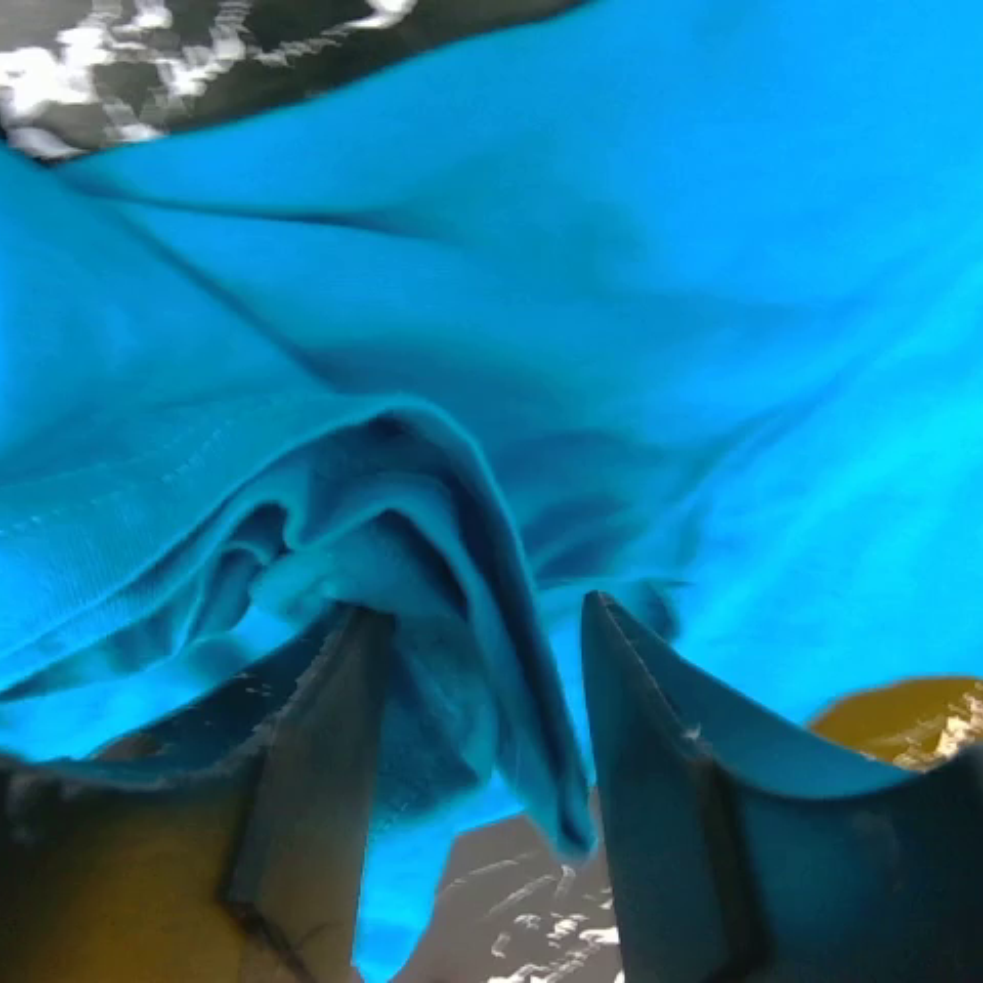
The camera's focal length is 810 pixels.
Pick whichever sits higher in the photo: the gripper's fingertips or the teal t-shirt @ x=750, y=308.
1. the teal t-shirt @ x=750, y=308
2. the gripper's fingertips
1. the teal t-shirt @ x=750, y=308
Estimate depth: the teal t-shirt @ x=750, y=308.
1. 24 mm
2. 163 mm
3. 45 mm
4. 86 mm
2. 163 mm
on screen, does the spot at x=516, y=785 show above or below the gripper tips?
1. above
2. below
2. below
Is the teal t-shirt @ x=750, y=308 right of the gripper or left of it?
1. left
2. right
2. right
